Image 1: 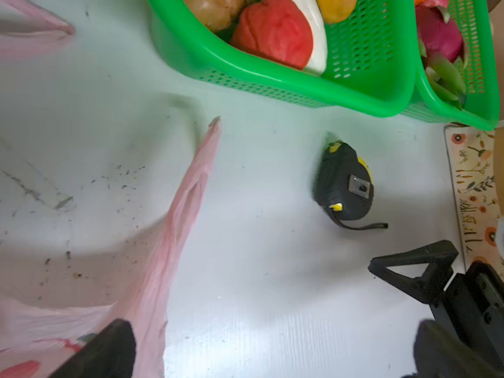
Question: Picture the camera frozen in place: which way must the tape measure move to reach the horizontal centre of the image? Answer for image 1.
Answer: left

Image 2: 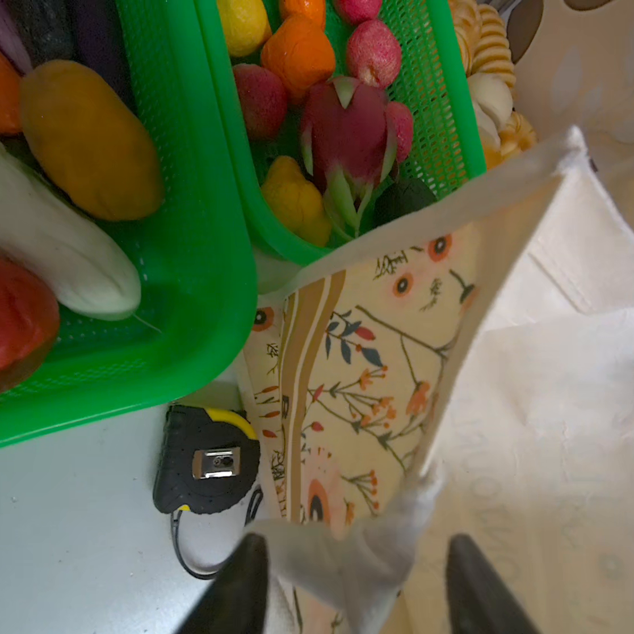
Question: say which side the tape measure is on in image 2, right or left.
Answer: left

